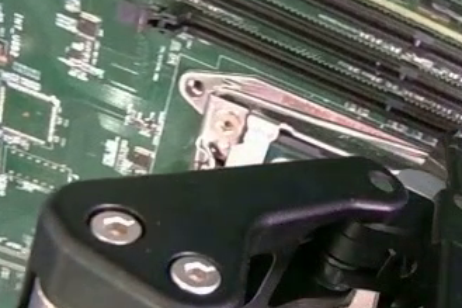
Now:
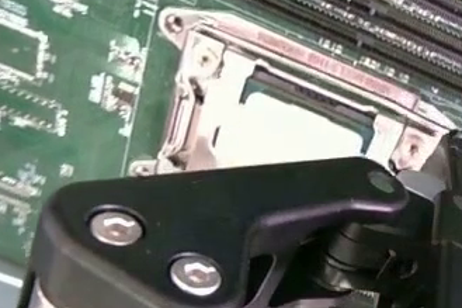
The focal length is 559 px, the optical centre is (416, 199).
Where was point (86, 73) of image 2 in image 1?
[100, 137]
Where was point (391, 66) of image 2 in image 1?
[419, 130]
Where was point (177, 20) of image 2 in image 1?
[197, 84]
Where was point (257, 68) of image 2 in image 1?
[281, 132]
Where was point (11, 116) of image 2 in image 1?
[19, 180]
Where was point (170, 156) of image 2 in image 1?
hidden
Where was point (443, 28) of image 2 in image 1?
out of view
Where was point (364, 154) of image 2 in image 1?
hidden
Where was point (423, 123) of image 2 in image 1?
hidden
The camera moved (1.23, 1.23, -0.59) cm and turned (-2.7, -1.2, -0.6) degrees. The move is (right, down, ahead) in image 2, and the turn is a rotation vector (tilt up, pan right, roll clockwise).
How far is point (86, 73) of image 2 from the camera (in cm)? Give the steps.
Same point in image 1: (100, 137)
Lens distortion: too large to triangulate
Depth: about 17.7 cm
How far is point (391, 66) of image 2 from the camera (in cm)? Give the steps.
Same point in image 1: (419, 130)
Lens distortion: small
With the camera's turn undone = (419, 130) rotated by (2.7, 1.2, 0.6) degrees = (432, 103)
Shift in x = 432 - 391 = 41 px
Pixels from centre = 432 - 416 = 16 px
Depth = (focal length * move right - pixels from centre * move ahead) / shift = (559 * 1.23 - 16 * (-0.59)) / 41 = (687.57 - (-9.44)) / 41 = 697.01 / 41 = 17.0 cm
